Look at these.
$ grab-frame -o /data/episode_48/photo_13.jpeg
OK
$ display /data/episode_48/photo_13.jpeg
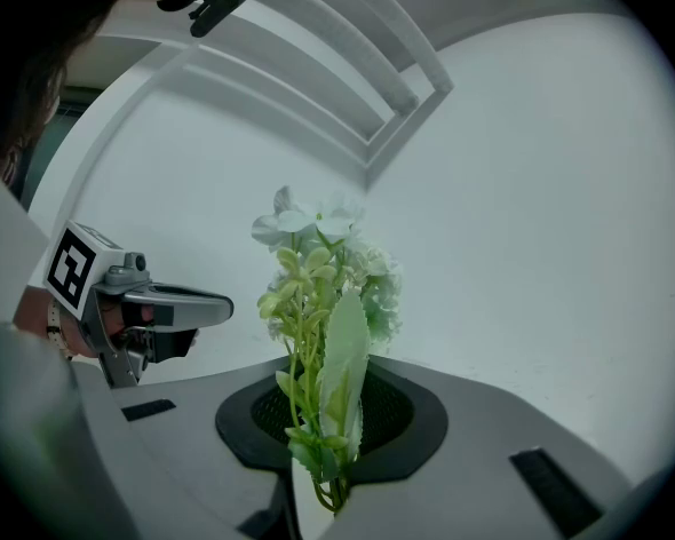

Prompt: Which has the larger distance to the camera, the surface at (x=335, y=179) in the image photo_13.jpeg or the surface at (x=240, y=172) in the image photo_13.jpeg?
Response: surface at (x=335, y=179) in the image photo_13.jpeg

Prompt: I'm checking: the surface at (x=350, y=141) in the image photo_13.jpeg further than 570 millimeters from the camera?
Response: yes

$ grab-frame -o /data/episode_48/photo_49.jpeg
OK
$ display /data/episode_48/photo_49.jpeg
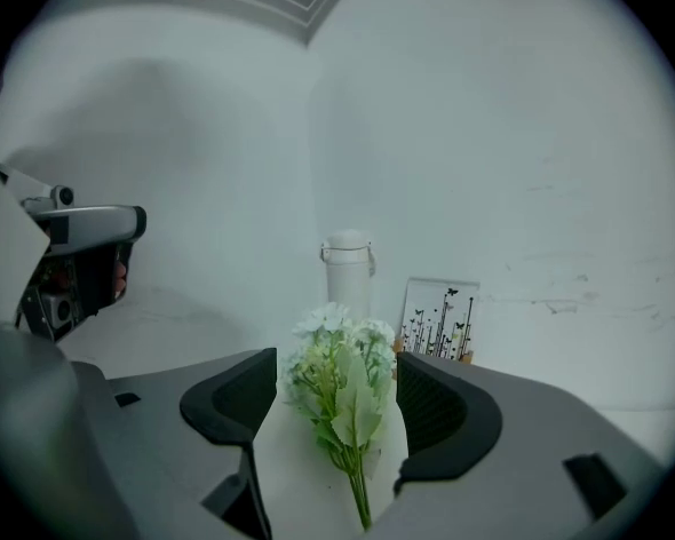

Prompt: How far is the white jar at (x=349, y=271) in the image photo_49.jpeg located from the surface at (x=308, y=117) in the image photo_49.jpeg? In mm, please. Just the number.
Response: 384

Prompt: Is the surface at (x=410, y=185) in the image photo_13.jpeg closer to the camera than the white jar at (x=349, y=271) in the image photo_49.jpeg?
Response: no

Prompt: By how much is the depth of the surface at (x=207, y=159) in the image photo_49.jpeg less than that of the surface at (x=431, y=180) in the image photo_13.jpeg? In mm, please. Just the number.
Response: 333

